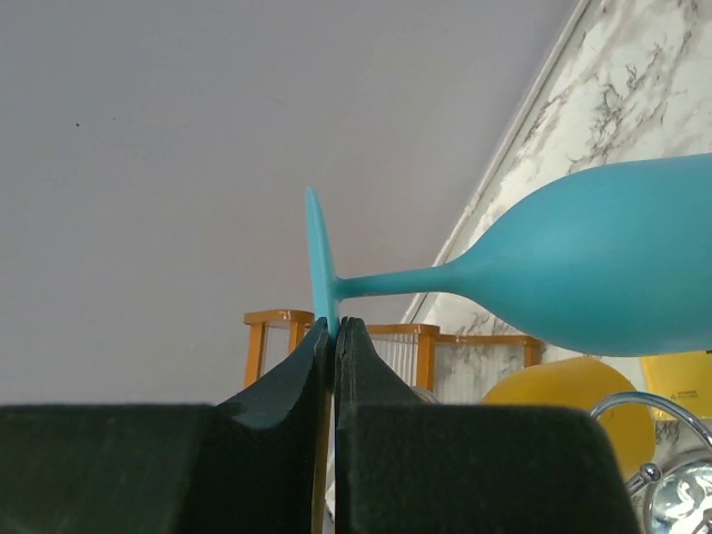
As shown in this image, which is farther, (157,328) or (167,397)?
(167,397)

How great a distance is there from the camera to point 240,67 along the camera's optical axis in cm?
43.5

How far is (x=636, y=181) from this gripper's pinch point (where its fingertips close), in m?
0.120

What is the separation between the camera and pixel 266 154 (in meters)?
0.491

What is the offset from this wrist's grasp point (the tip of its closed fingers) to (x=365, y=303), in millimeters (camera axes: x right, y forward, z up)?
(15, 526, -28)

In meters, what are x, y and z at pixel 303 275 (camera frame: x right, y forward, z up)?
(-0.078, 0.595, -0.003)

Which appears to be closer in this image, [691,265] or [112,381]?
[691,265]

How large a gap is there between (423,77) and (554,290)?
1.487ft

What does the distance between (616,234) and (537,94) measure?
1.733ft

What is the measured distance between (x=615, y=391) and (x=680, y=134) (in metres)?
0.326

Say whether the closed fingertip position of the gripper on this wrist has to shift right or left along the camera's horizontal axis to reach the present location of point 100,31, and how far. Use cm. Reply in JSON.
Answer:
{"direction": "left", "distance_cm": 21.6}

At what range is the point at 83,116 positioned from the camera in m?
0.395

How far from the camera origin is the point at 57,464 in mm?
31

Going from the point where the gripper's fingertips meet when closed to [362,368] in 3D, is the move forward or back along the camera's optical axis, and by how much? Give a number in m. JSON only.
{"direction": "back", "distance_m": 0.053}

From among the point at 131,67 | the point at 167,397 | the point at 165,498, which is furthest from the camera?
the point at 167,397

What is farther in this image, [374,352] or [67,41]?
[67,41]

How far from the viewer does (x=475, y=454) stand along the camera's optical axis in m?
0.031

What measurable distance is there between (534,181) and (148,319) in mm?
518

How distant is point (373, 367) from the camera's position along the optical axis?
0.097m

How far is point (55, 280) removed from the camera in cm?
45.1

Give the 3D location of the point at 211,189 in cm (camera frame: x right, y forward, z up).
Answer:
(-16.4, 48.2, 9.2)

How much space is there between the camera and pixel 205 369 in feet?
1.952

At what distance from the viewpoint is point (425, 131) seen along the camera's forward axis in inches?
22.53

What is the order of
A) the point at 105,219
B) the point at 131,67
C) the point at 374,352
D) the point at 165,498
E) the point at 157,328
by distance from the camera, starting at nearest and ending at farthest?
the point at 165,498 → the point at 374,352 → the point at 131,67 → the point at 105,219 → the point at 157,328

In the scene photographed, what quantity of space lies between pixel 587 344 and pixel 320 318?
10.0cm

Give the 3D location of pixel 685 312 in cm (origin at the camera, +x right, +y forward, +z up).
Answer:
(11.0, 14.5, -1.3)

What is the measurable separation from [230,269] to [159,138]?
0.174 metres
